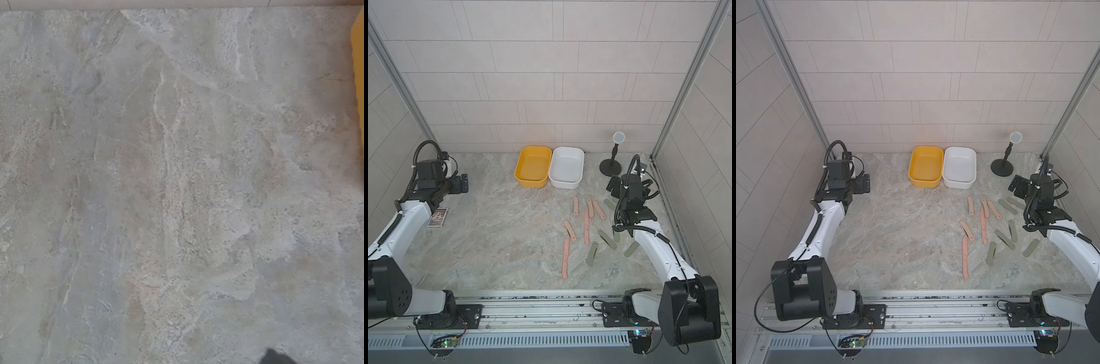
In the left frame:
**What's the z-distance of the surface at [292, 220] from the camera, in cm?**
Approximately 34.2cm.

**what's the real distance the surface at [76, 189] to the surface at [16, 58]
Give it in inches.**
About 6.8in apart.

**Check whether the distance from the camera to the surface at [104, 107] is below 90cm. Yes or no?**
Yes

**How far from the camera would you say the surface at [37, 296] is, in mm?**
About 288mm.

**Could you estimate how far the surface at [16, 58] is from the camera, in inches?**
Approximately 14.9in.

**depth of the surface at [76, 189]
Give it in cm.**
Roughly 32.7cm from the viewpoint.

